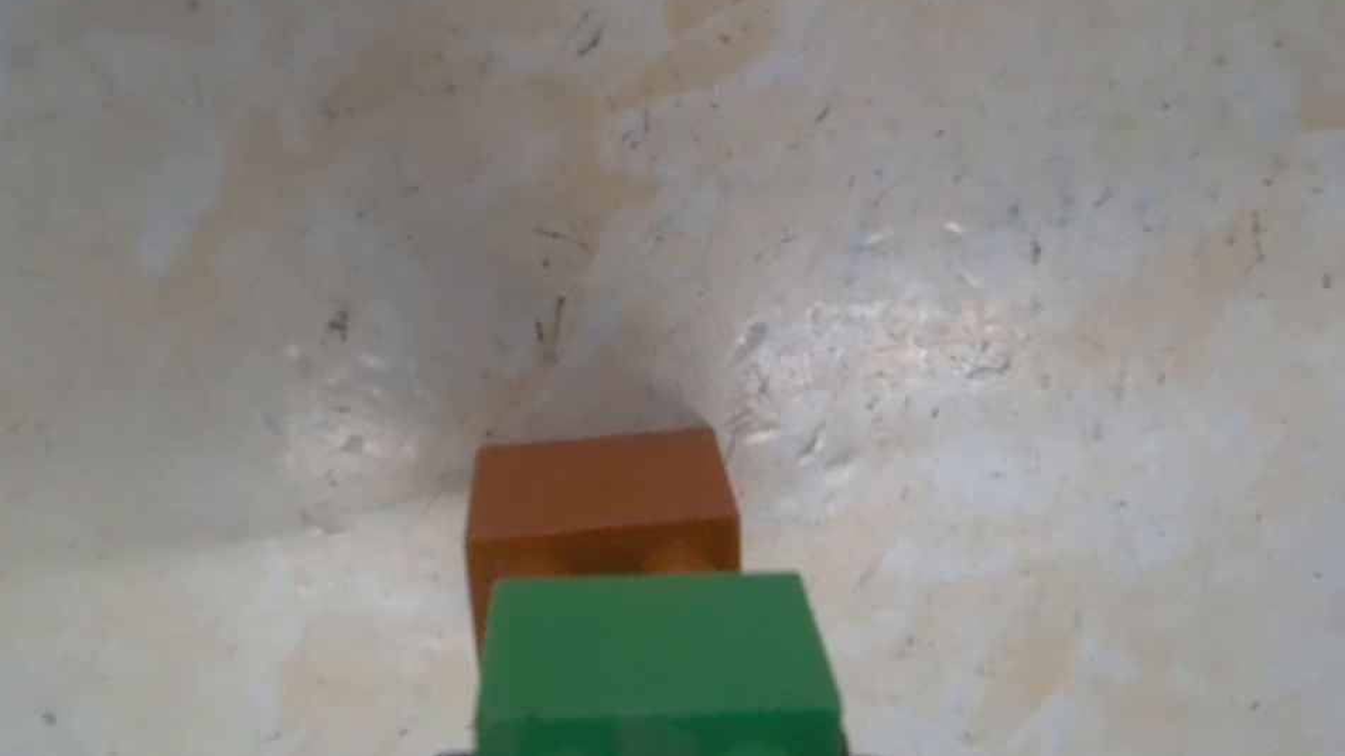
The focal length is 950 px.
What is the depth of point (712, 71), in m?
0.107
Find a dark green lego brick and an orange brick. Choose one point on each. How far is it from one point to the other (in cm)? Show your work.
Dark green lego brick: pixel (661, 718), depth ≈ 7.8 cm
Orange brick: pixel (576, 506), depth ≈ 10.8 cm
Offset across the image ≈ 1.2 cm
Depth offset = 10.8 - 7.8 = 3.0 cm
Total distance = sqrt(offset across the image^2 + depth offset^2) = sqrt(1.2^2 + 3.0^2) = 3.2 cm
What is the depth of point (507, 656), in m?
0.085
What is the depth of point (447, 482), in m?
0.120
